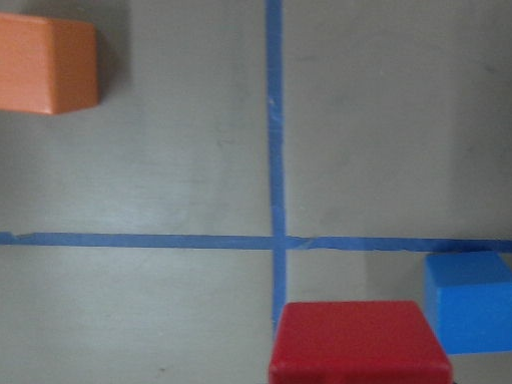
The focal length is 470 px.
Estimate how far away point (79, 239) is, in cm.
32.6
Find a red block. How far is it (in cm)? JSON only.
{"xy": [361, 370], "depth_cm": 12.4}
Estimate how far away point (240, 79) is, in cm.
28.4
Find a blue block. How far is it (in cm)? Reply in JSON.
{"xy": [472, 290], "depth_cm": 27.4}
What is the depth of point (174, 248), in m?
0.326
